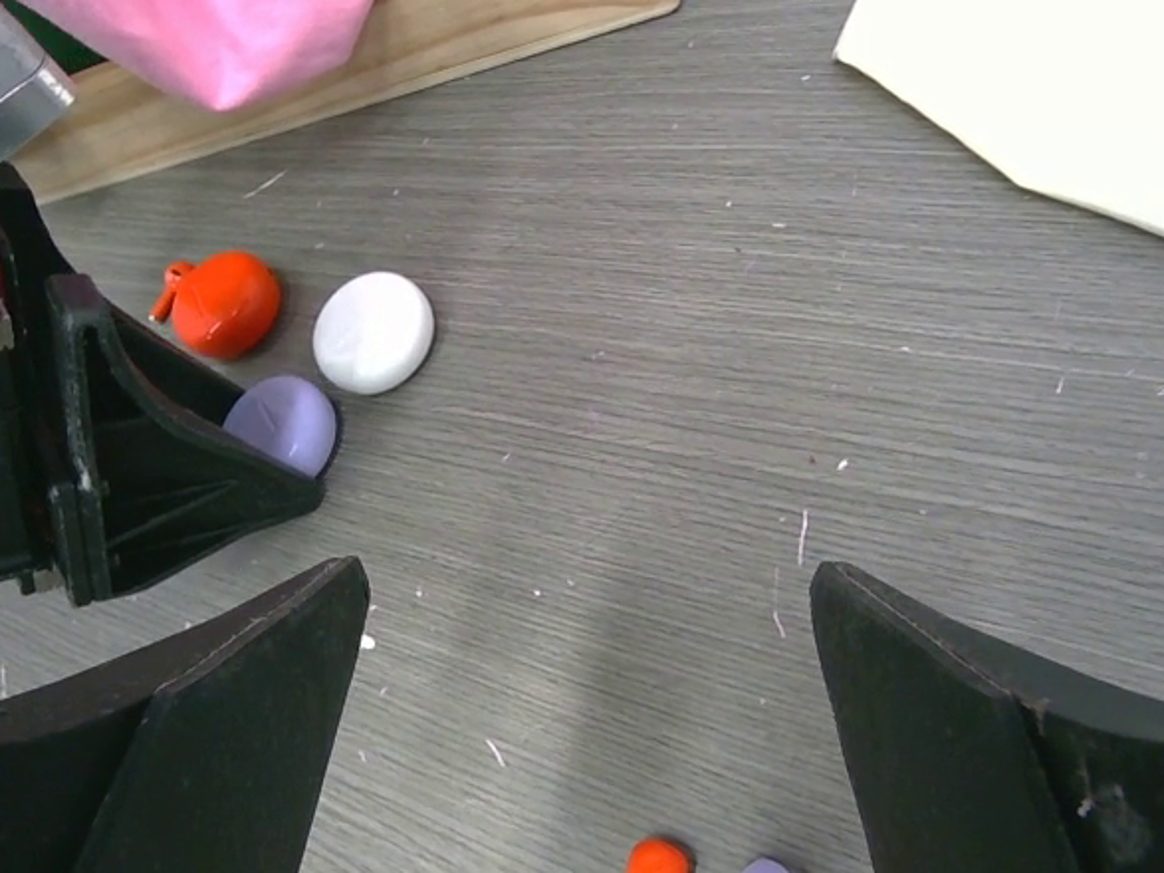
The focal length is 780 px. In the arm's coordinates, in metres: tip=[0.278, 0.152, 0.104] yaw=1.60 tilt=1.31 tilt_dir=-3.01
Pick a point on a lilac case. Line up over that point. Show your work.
Lilac case: at (282, 421)
Going straight down, the gripper lands at: (694, 664)
Error right in the image: about -0.145 m
Error up in the image: about 0.094 m
Image right, in the arm's axes = (cos(yaw), sin(yaw)) = (cos(1.60), sin(1.60)) = (-0.029, 1.000)
Image up, in the arm's axes = (-sin(yaw), cos(yaw)) = (-1.000, -0.029)
Move = error right * image right + error up * image up = -0.145 * (-0.029, 1.000) + 0.094 * (-1.000, -0.029) = (-0.090, -0.148) m
New position = tip + move = (0.278, 0.152) + (-0.090, -0.148) = (0.188, 0.004) m
Distance to move = sqrt((-0.090)^2 + (-0.148)^2) = 0.173 m
Lined up before the move (within 0.02 m)? 0.173 >= 0.02, so no
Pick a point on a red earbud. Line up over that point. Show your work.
Red earbud: at (653, 872)
Going straight down, the gripper lands at: (694, 664)
Error right in the image: about -0.012 m
Error up in the image: about -0.054 m
Image right, in the arm's axes = (cos(yaw), sin(yaw)) = (cos(1.60), sin(1.60)) = (-0.029, 1.000)
Image up, in the arm's axes = (-sin(yaw), cos(yaw)) = (-1.000, -0.029)
Move = error right * image right + error up * image up = -0.012 * (-0.029, 1.000) + (-0.054) * (-1.000, -0.029) = (0.054, -0.010) m
New position = tip + move = (0.278, 0.152) + (0.054, -0.010) = (0.332, 0.142) m
Distance to move = sqrt(0.054^2 + (-0.010)^2) = 0.055 m
Lined up before the move (within 0.02 m)? 0.055 >= 0.02, so no
